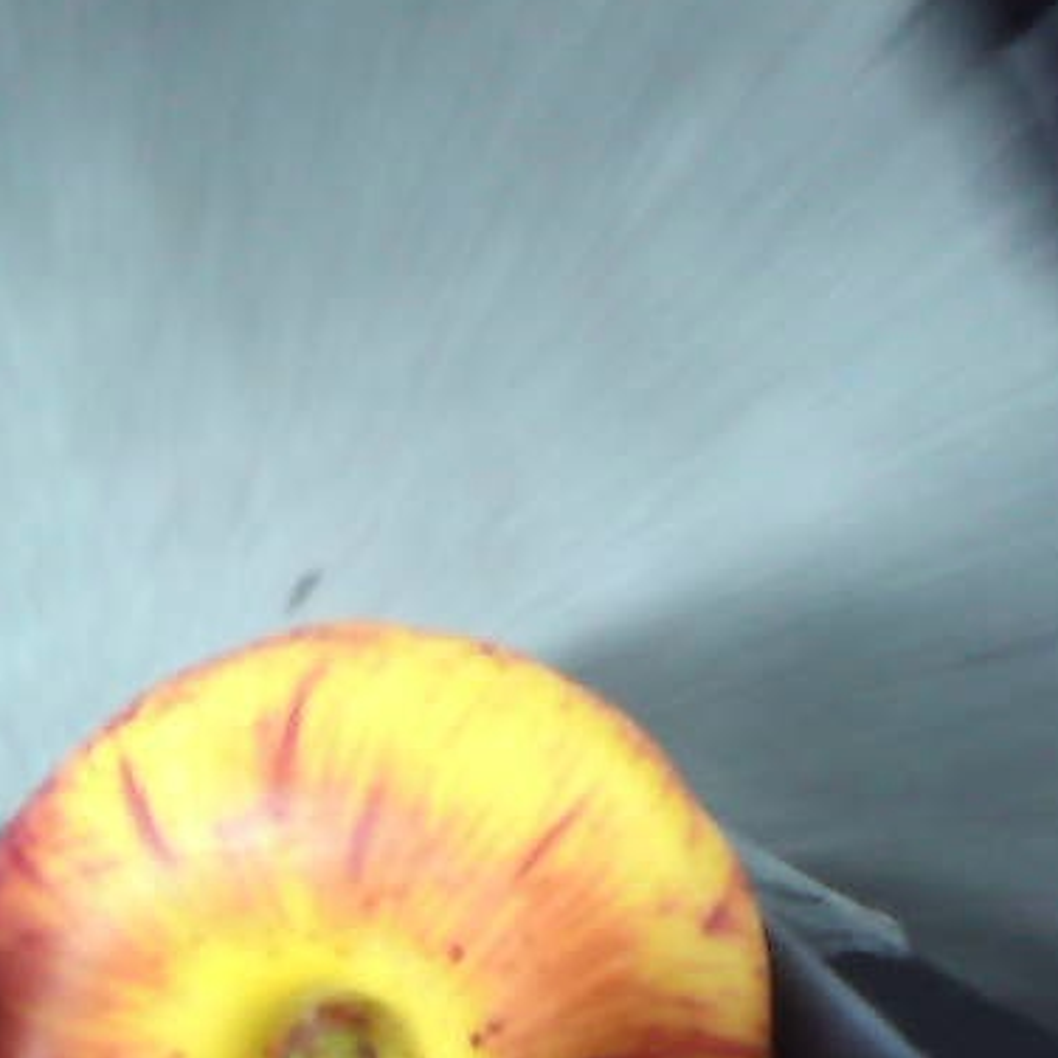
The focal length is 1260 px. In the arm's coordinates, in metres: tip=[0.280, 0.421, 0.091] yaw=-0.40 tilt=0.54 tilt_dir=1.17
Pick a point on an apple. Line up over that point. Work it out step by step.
Apple: at (347, 963)
Where the gripper would land: (356, 855)
Offset right in the picture ≈ 0.000 m
Offset up in the picture ≈ -0.007 m
Picture right, in the arm's axes = (cos(yaw), sin(yaw)) = (cos(-0.40), sin(-0.40)) = (0.921, -0.389)
Picture up, in the arm's axes = (-sin(yaw), cos(yaw)) = (0.389, 0.921)
Move = offset right × picture right + offset up × picture up = 0.000 × (0.921, -0.389) + (-0.007) × (0.389, 0.921) = (-0.003, -0.006) m
New position = tip + move = (0.280, 0.421) + (-0.003, -0.006) = (0.277, 0.415) m
Distance to move = √((-0.003)² + (-0.006)²) = 0.007 m
Already lined up (within 0.02 m)? 0.007 < 0.02, so yes
